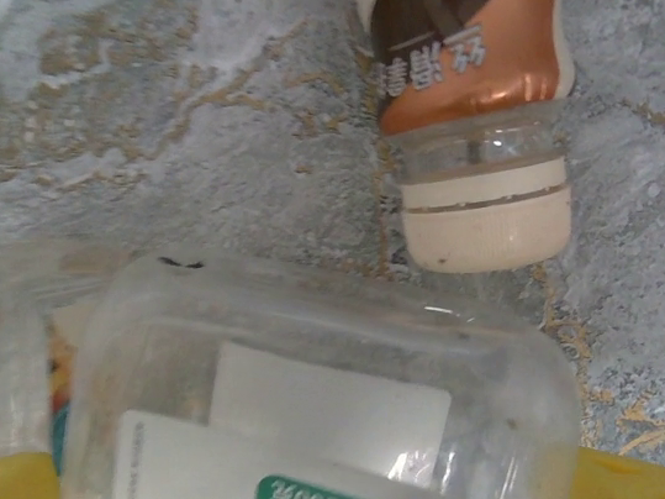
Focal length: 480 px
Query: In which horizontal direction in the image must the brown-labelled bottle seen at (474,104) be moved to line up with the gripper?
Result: Left.
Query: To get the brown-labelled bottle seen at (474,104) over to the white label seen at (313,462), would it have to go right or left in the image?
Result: Left.
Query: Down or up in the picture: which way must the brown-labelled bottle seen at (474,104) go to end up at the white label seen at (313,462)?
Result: Down.
